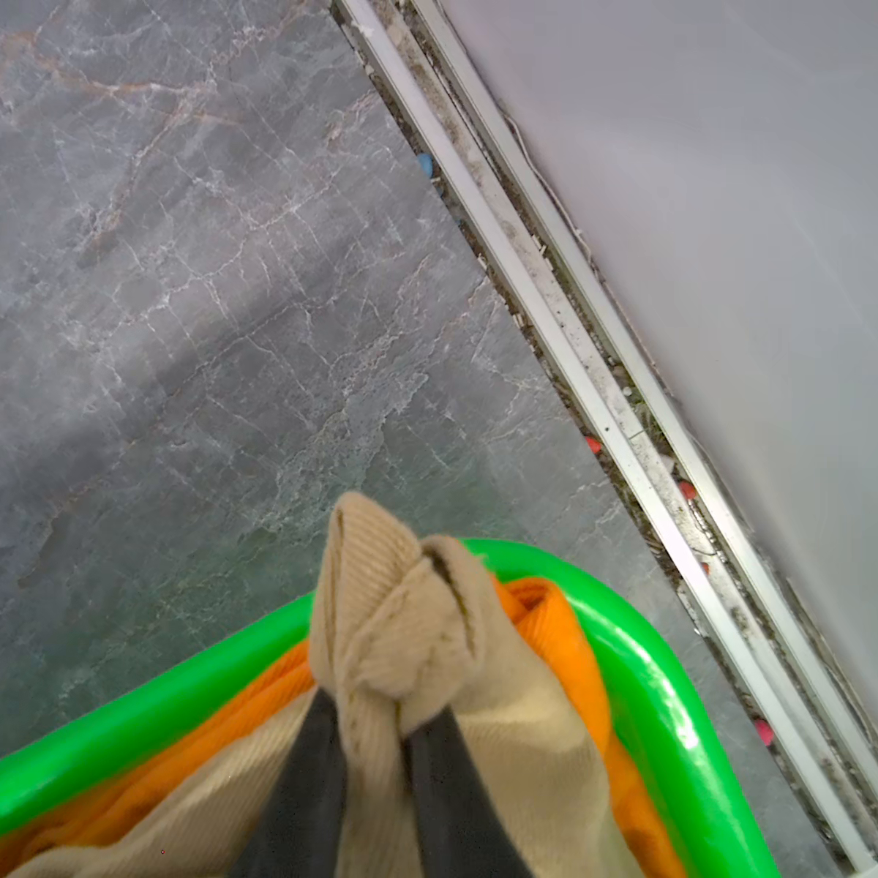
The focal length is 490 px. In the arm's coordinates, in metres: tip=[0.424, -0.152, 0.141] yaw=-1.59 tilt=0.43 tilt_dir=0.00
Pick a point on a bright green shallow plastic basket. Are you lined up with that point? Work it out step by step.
Bright green shallow plastic basket: pixel (649, 685)
Going straight down, the gripper lands at: (371, 713)
Gap right in the picture ~ 0.066 m
Gap up in the picture ~ -0.007 m, ignoring height (the point only appears above the landing spot because of the viewpoint)
Picture right, in the arm's axes = (cos(yaw), sin(yaw)) = (cos(-1.59), sin(-1.59)) = (-0.019, -1.000)
Picture up, in the arm's axes = (-sin(yaw), cos(yaw)) = (1.000, -0.019)
Move = gap right * picture right + gap up * picture up = 0.066 * (-0.019, -1.000) + (-0.007) * (1.000, -0.019) = (-0.008, -0.066) m
New position = tip + move = (0.424, -0.152) + (-0.008, -0.066) = (0.416, -0.218) m
Length of the move = sqrt((-0.008)**2 + (-0.066)**2) = 0.066 m
Lined up (within 0.02 m)? 0.066 >= 0.02, so no
